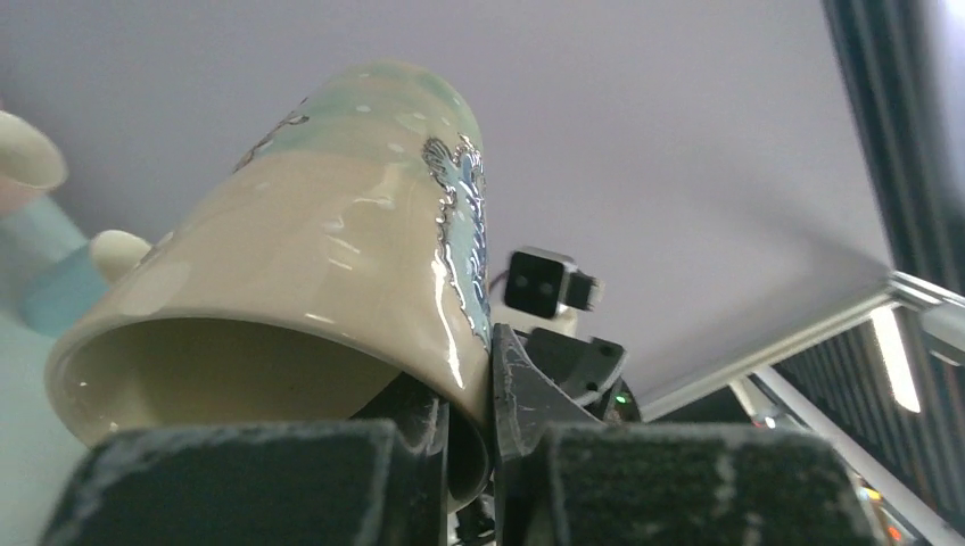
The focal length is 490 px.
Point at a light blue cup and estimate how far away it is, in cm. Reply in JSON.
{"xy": [65, 290], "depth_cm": 47.0}
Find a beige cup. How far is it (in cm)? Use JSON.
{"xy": [306, 295], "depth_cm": 8.5}
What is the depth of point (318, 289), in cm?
8.6
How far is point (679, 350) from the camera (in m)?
0.765
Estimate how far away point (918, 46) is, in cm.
182.9
